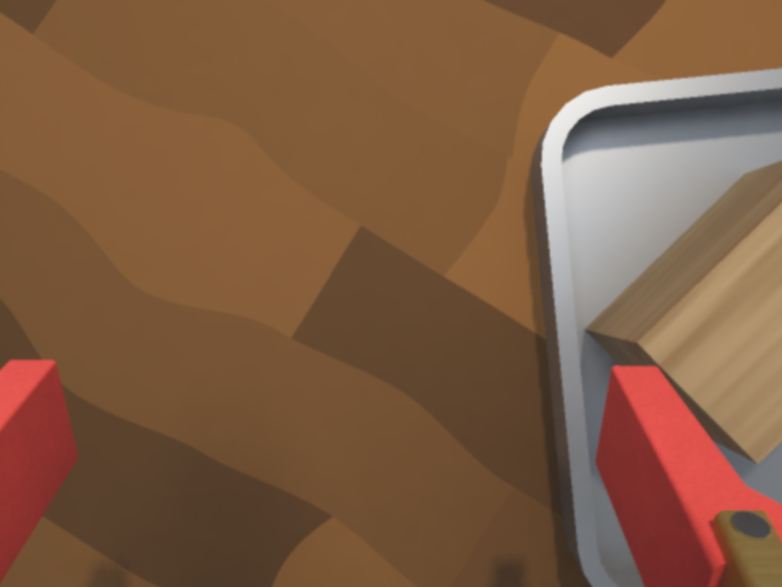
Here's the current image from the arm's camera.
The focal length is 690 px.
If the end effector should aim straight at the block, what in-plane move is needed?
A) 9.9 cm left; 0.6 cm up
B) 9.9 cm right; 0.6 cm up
B
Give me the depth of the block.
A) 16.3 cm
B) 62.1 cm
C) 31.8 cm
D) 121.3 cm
A
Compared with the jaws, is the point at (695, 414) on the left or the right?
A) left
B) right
B
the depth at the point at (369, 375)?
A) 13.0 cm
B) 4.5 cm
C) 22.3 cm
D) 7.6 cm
C
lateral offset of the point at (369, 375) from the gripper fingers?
0.3 cm right
